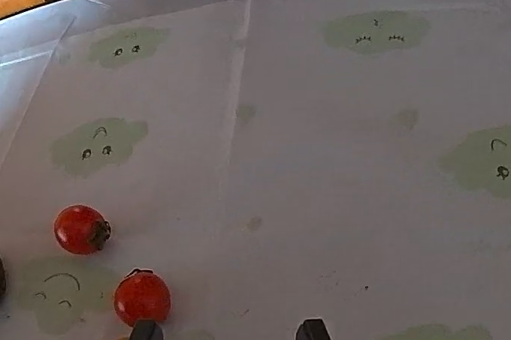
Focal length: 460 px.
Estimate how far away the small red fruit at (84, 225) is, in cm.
24.4
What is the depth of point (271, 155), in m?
0.242
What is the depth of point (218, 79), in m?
0.281
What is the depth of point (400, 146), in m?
0.224
